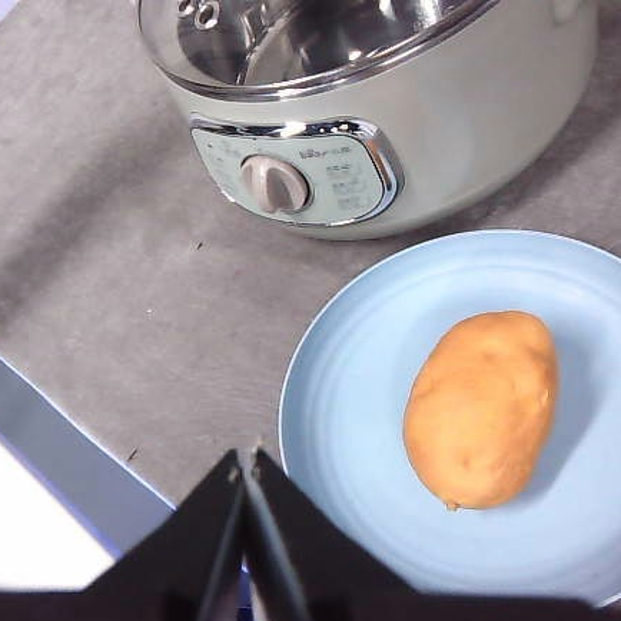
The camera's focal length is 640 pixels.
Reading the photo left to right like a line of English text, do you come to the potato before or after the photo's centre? after
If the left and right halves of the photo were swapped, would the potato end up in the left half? yes
